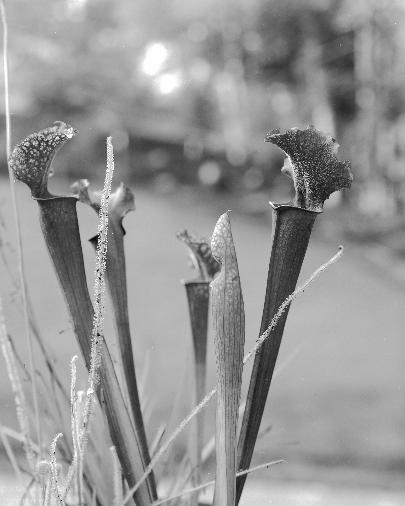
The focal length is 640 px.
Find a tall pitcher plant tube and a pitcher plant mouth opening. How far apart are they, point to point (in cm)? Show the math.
Tall pitcher plant tube: pixel (289, 256), depth ≈ 36.9 cm
Pitcher plant mouth opening: pixel (293, 207), depth ≈ 36.4 cm
Gap in the image plane ≈ 2.8 cm
Depth gap = 36.9 - 36.4 = 0.5 cm
Distance = √(gap in the image plane² + depth gap²) = √(2.8² + 0.5²) = 2.8 cm
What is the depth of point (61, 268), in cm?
37.3
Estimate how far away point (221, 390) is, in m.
0.343
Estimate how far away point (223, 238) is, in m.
0.333
